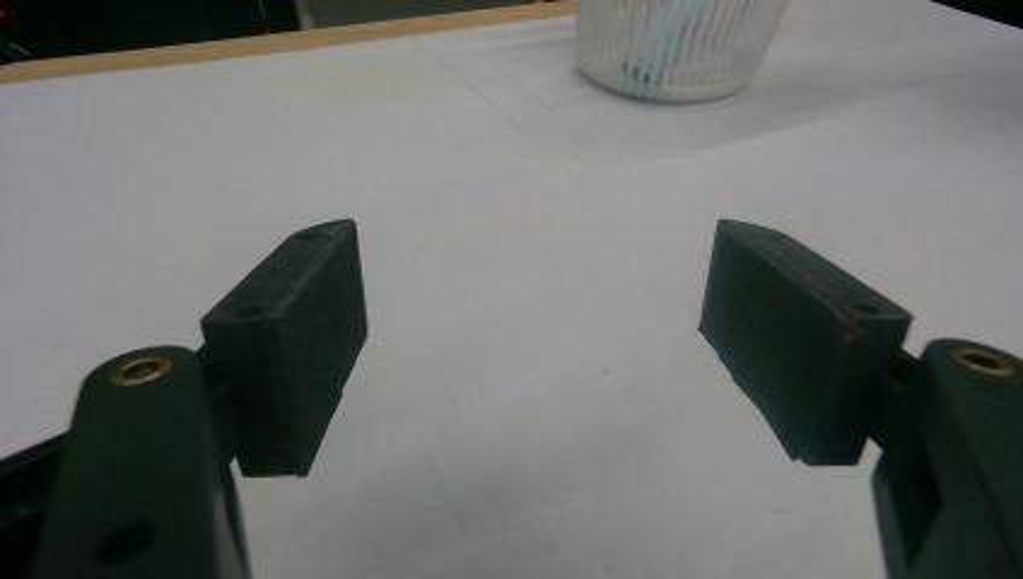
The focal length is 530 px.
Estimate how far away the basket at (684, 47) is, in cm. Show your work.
Actual span ≈ 11.9 cm
Edges: (575, 51), (766, 51)
Span in the image = 766 - 575 = 191 px
Depth = focal length · actual span / span in the image = 530 · 11.9 / 191 = 33.0 cm
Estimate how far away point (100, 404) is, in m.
0.065
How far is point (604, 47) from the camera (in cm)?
32.1
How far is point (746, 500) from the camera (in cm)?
14.6
